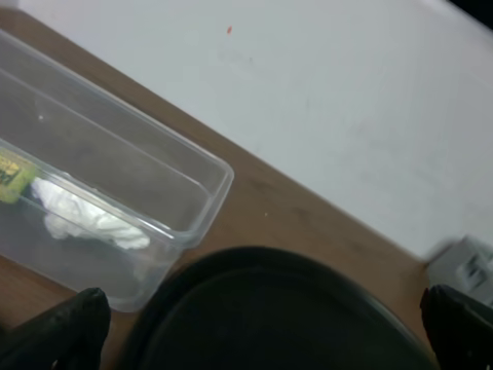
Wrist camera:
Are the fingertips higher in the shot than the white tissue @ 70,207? No
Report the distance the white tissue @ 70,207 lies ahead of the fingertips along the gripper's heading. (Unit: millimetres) Around 160 millimetres
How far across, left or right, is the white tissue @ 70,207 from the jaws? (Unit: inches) 6 inches left
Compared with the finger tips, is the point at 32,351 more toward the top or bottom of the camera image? Bottom
